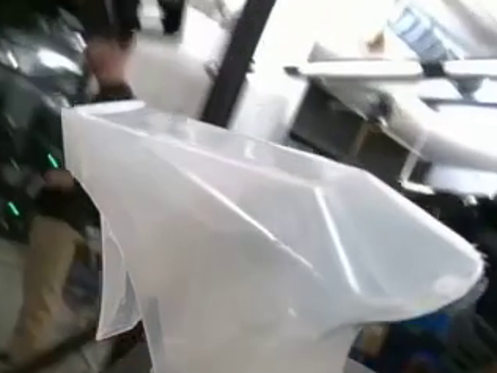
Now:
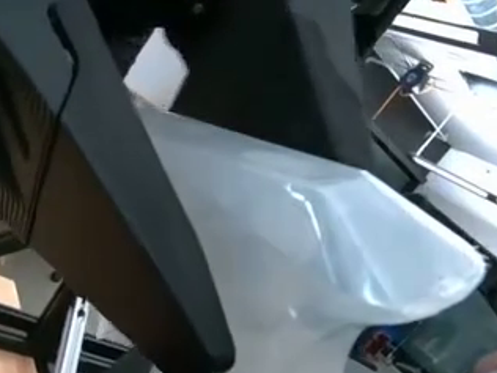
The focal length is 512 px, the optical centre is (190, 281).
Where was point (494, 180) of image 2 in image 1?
[485, 184]
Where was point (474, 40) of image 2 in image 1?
[419, 71]
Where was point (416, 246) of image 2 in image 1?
moved
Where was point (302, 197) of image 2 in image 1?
moved
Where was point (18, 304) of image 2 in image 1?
out of view
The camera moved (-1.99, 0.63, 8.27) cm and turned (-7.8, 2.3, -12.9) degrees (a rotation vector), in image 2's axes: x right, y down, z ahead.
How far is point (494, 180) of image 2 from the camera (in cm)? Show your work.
Same point in image 1: (485, 184)
Lens distortion: small
With the camera's turn undone = (485, 184) rotated by (7.8, -2.3, 12.9) degrees = (488, 181)
Shift in x = 488 − 494 = -6 px, too small to triangulate
Depth by eye ≈ 439.8 cm
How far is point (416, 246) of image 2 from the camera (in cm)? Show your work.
Same point in image 1: it moved, so can't triangulate
Depth by eye ≈ 6.6 cm
